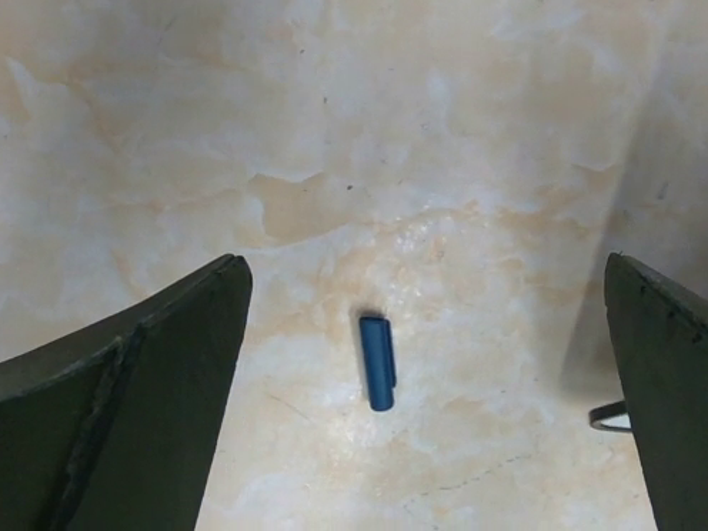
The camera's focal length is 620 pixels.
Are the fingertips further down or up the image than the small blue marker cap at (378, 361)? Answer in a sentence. In the image, the fingertips appear further up.
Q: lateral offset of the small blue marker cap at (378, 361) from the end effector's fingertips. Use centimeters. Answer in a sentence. The left/right gap between the gripper fingers and the small blue marker cap at (378, 361) measures 1.9 cm left.
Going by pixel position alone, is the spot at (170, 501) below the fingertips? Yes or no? Yes.
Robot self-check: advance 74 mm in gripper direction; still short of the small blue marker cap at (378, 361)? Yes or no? no
